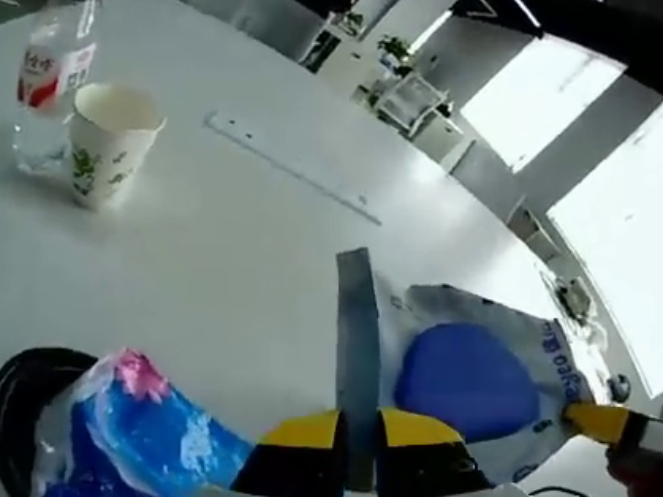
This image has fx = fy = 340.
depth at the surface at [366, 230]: 45.9 cm
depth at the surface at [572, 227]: 215.6 cm
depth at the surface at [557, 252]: 213.7 cm
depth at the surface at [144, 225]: 24.0 cm
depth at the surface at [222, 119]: 41.5 cm
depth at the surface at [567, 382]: 17.7 cm
